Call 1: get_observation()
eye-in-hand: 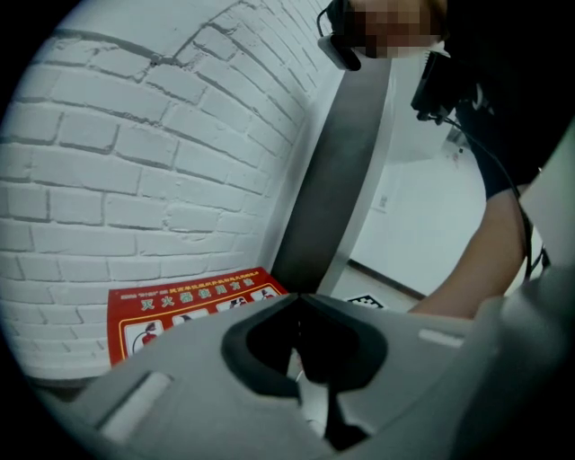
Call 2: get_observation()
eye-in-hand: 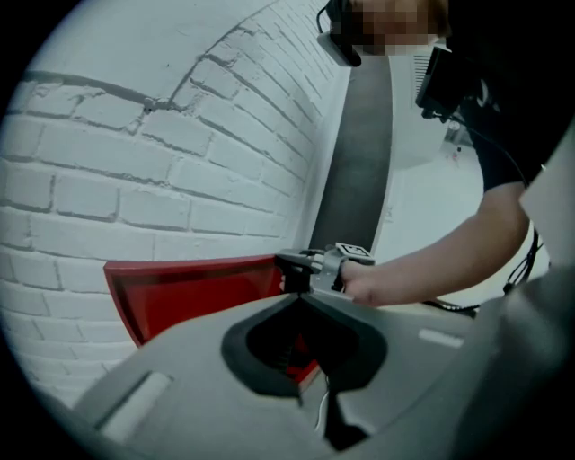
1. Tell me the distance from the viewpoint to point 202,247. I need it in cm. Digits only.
23
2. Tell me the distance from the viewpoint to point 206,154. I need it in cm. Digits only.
19
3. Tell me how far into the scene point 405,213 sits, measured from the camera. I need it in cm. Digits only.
212
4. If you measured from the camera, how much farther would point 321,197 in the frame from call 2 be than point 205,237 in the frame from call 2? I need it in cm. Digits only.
23
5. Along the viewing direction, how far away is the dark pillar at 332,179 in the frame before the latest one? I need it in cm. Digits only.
40
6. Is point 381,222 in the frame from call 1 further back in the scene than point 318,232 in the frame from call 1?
yes
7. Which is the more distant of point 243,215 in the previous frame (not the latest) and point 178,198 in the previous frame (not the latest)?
point 243,215 in the previous frame (not the latest)
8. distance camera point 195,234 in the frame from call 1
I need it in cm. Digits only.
28
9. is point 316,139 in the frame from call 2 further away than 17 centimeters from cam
yes
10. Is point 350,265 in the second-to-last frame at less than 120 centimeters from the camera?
no
